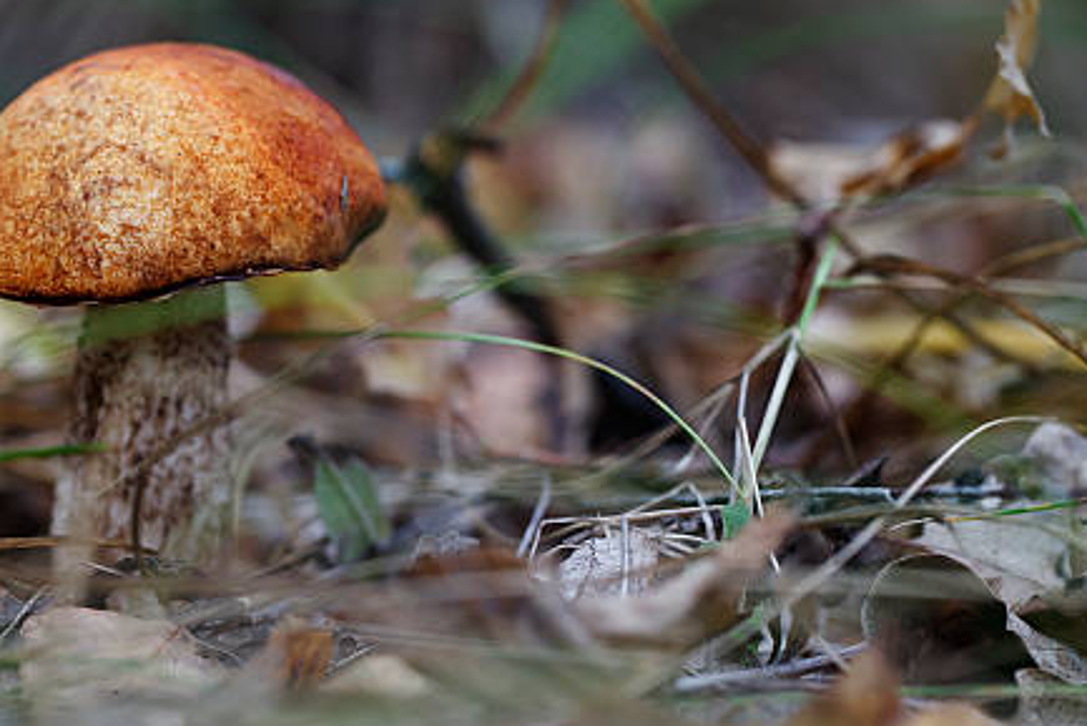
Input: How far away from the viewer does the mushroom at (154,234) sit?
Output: 22.3 cm
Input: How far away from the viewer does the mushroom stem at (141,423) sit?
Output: 27.1 cm
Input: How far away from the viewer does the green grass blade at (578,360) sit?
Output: 23.7 cm
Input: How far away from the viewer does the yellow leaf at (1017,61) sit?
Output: 27.5 cm
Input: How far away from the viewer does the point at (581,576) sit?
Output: 21.6 cm
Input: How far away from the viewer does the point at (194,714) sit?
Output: 17.8 cm
